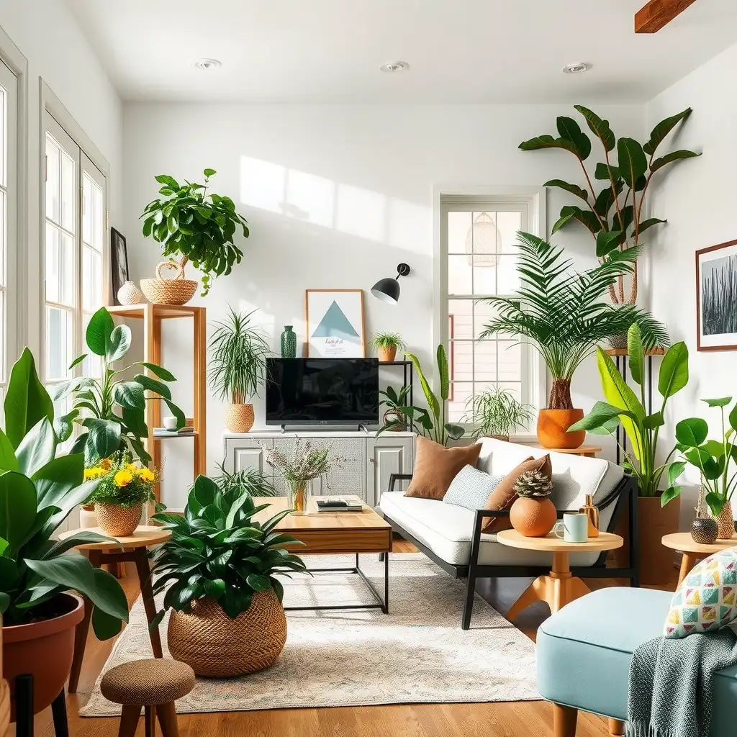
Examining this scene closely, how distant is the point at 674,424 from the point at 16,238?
4.31 m

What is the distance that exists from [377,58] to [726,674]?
4.20 metres

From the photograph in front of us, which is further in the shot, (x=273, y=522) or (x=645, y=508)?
(x=645, y=508)

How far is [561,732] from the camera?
2.40 metres

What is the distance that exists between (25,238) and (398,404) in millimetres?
3030

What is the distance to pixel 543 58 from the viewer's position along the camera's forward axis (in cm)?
516

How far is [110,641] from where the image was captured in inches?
141

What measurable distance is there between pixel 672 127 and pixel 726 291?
1.31m

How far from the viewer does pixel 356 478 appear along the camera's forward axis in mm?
5672

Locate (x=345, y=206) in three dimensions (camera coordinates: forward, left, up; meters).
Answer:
(6.09, 0.17, 1.21)

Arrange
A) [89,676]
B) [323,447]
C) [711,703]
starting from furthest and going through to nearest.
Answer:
[323,447], [89,676], [711,703]

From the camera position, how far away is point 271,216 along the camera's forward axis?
604 centimetres

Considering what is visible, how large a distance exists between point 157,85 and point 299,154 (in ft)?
3.59

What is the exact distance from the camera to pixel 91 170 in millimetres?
4988

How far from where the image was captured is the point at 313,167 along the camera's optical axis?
607 cm

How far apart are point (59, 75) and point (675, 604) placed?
377cm

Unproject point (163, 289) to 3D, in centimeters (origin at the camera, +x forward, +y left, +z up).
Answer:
(522, 131, 50)

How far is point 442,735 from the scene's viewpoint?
2.63 m

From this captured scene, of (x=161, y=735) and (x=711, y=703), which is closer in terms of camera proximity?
(x=711, y=703)

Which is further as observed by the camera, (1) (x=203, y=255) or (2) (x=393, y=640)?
(1) (x=203, y=255)

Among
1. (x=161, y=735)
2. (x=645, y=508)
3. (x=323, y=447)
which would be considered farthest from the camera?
(x=323, y=447)

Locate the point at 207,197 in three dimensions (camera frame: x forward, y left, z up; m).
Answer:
(6.00, 1.18, 1.26)

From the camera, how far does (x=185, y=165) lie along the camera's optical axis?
6.01 meters
